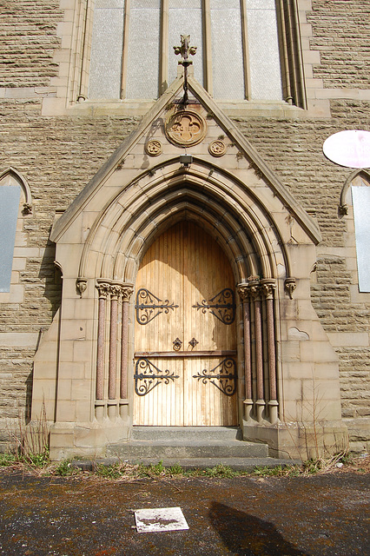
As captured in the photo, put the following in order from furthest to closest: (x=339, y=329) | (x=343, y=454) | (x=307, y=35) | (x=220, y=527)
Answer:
1. (x=307, y=35)
2. (x=339, y=329)
3. (x=343, y=454)
4. (x=220, y=527)

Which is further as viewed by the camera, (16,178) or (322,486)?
(16,178)

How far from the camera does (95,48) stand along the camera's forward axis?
29.4ft

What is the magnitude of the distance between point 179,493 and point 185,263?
3.97 metres

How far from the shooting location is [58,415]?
20.0 feet

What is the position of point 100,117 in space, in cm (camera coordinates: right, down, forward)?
(-159, -302, 810)

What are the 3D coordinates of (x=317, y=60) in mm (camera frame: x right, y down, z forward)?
(2582, -4241, 8391)

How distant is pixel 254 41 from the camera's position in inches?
354

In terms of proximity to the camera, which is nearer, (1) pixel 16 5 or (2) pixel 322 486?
(2) pixel 322 486

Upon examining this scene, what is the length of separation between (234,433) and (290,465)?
3.65 feet

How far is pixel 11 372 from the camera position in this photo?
7031 mm

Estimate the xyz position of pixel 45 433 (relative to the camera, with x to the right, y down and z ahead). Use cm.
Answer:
(-198, 222, 612)

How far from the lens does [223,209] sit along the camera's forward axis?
7070mm

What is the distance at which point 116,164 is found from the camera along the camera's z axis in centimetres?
679

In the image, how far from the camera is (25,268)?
740 centimetres

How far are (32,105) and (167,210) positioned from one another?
3458mm

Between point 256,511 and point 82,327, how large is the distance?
11.4 ft

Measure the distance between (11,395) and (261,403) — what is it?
13.0 feet

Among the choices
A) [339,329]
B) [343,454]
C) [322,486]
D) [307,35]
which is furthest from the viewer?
[307,35]

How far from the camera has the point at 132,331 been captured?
7121mm

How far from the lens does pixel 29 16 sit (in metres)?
8.59

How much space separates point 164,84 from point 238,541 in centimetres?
792
